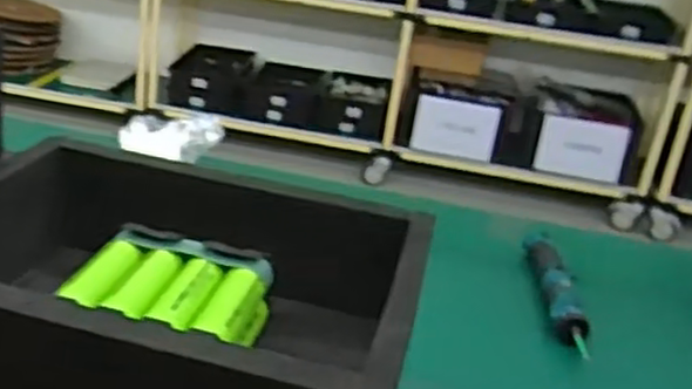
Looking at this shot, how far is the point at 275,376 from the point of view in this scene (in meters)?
0.49

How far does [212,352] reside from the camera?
0.51m

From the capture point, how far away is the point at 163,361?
0.51 m

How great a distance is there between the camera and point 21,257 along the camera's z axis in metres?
0.72

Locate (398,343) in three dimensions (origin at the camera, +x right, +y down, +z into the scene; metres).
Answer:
(0.031, 0.091, 0.516)

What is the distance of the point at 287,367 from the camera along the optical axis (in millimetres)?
502

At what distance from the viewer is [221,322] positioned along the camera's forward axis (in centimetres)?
59.1

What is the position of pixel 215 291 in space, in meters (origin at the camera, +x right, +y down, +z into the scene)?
(-0.099, 0.073, 0.632)

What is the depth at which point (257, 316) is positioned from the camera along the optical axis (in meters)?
0.68

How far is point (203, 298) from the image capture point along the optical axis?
61.9 cm

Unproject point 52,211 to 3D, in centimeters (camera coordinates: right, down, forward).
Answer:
(-26.0, 1.5, 73.4)

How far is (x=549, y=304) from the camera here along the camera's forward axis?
1.05m
